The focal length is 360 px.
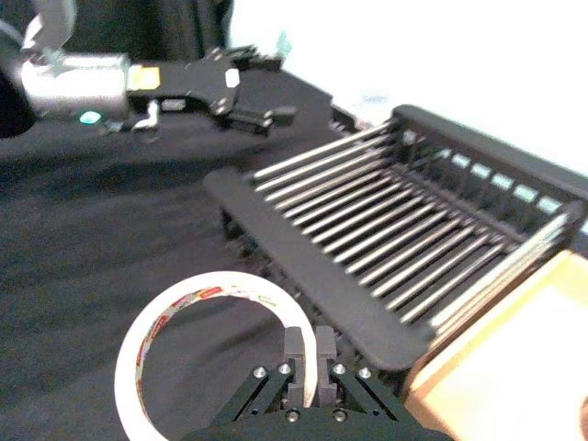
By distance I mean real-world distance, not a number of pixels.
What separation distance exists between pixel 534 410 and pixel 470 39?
39.3 centimetres

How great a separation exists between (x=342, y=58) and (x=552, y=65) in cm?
35.6

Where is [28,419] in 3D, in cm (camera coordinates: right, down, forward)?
(-18.0, 13.1, 24.2)

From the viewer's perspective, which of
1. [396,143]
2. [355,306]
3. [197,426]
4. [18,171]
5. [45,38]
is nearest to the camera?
[355,306]

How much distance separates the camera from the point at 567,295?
1.035ft

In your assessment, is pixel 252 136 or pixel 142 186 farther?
pixel 252 136

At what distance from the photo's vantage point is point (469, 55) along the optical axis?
432 millimetres

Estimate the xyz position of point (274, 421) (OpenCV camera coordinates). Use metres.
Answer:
(-0.007, 0.062, 0.114)

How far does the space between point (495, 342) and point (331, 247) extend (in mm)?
155

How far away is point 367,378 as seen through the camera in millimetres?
145

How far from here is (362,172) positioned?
42.5 centimetres

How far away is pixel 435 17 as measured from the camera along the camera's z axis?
1.492 ft

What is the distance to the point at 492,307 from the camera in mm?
277

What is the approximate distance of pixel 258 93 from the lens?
69.2cm

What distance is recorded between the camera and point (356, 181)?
42.9 centimetres

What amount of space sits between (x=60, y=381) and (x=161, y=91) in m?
0.249

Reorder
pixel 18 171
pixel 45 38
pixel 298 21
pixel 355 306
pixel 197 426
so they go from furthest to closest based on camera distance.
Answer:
pixel 298 21 → pixel 18 171 → pixel 45 38 → pixel 197 426 → pixel 355 306

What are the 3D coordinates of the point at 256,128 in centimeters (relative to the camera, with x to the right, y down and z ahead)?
(-3.7, -9.1, 33.8)

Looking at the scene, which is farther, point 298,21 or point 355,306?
point 298,21

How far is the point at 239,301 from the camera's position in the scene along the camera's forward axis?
31.6 cm

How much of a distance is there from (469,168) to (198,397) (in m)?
0.322

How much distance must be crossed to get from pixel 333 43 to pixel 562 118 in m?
0.409

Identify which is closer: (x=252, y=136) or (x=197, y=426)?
(x=197, y=426)
